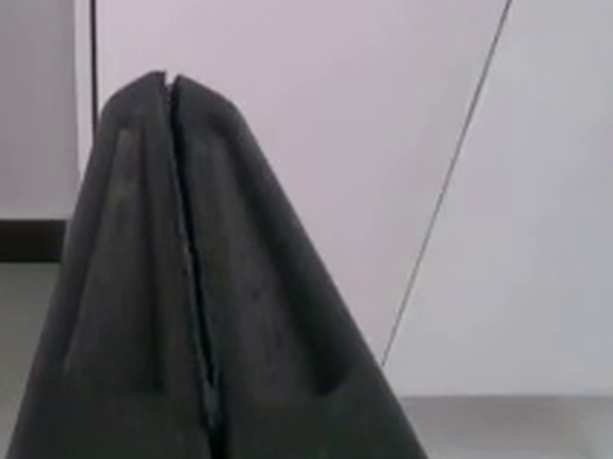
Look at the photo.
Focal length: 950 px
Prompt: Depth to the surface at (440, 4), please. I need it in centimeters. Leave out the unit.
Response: 64.6

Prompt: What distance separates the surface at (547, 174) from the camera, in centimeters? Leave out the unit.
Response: 79.0

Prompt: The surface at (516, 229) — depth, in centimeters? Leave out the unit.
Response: 83.8

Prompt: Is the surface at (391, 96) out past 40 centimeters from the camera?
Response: yes

